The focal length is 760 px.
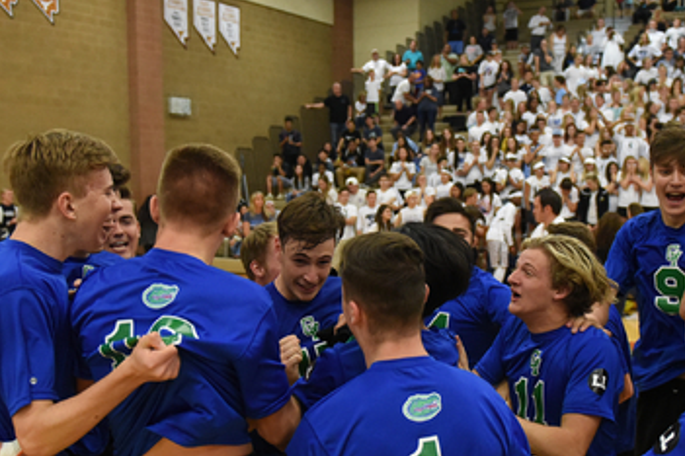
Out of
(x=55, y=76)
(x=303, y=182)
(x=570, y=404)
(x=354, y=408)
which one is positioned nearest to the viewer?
(x=354, y=408)

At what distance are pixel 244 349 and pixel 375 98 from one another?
742 inches

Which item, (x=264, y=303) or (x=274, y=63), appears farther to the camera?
(x=274, y=63)

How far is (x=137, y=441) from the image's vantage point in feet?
6.52

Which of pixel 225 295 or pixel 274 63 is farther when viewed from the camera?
pixel 274 63

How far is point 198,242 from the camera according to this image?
83.0 inches

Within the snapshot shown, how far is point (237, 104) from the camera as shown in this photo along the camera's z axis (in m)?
19.8

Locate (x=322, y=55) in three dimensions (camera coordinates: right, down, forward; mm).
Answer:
(-528, -4961, 22366)

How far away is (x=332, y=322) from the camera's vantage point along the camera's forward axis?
283cm

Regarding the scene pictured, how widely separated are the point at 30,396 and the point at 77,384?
277 mm

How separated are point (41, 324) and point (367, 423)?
0.90 metres

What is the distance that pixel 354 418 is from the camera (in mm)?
1728

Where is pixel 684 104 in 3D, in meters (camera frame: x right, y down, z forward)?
(6.12, -2.22, 13.33)

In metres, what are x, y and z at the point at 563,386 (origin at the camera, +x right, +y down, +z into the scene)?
(0.70, 0.50, 2.33)

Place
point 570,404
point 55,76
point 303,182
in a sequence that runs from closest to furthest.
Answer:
point 570,404 → point 55,76 → point 303,182

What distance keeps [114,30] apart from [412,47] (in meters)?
7.65

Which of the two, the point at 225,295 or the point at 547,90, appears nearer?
the point at 225,295

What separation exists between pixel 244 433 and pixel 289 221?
897 millimetres

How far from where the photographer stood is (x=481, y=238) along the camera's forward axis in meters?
12.7

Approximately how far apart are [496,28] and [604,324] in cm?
2336

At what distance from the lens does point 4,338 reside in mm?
1964

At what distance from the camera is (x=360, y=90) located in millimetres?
21566

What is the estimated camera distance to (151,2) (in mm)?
17478
